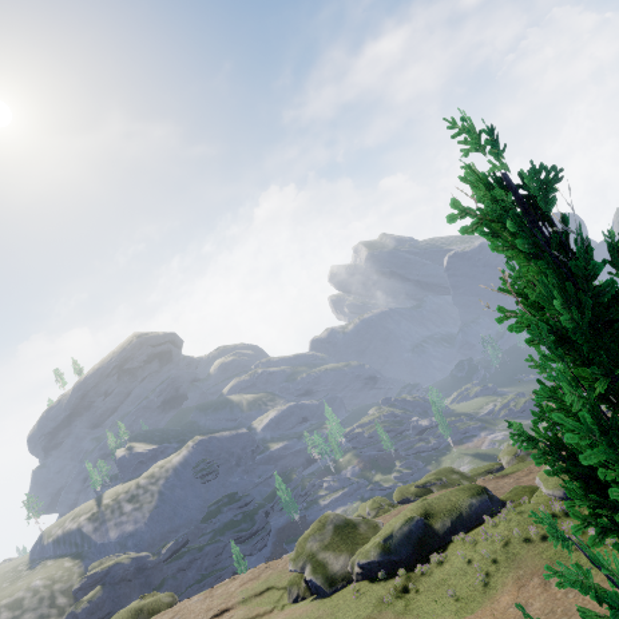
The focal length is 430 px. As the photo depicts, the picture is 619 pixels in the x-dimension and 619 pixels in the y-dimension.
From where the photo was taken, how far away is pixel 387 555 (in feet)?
111

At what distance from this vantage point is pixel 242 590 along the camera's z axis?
52.8m

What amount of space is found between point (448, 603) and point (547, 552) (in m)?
6.60

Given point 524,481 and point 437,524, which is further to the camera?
point 524,481

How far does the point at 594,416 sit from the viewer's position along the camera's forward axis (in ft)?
9.80

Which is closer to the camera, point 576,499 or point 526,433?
point 576,499

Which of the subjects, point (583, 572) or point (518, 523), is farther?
point (518, 523)

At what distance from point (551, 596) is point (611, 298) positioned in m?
26.4

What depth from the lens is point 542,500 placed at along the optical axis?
29.4 metres

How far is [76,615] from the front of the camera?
76.6m

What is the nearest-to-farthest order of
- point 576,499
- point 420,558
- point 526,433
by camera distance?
point 576,499 → point 526,433 → point 420,558

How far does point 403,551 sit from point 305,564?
35.0 ft

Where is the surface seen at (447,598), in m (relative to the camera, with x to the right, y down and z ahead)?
(8.45, 18.08, 27.61)

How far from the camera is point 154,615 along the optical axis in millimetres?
56888

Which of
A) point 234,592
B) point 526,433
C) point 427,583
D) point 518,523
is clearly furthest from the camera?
point 234,592

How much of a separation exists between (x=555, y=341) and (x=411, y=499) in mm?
62532

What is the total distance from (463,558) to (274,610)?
2177cm

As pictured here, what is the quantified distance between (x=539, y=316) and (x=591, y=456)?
99 cm

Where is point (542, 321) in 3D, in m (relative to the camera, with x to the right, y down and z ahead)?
(1.59, 0.08, 3.10)

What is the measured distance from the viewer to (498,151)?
3.36 metres

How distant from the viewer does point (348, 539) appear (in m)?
39.7

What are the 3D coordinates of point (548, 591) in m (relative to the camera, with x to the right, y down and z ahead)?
(12.17, 14.53, 23.14)

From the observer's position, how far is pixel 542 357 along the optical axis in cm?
304
